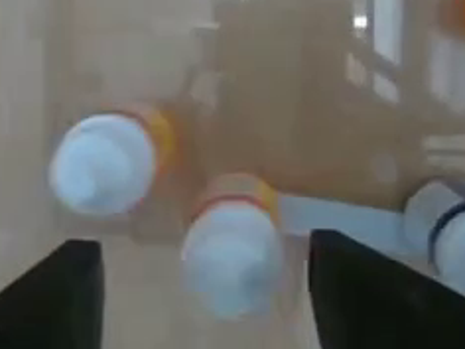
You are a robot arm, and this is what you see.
Which way should the white cap located at (101,170) be pushed to move it toward the middle of the photo, left or right?
A: left
B: right
B
Which way, right or left, is the correct direction to pan the camera to centre the white cap located at (101,170)?
A: left
B: right
A
